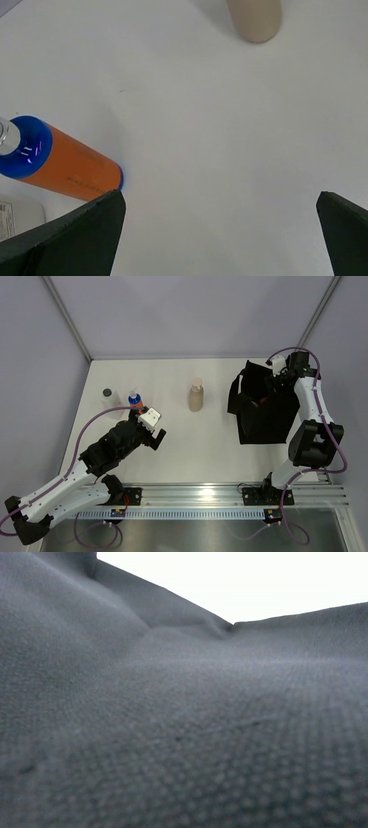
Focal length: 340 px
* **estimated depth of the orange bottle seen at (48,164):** 29 centimeters
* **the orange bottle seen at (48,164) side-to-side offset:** left 15 centimeters
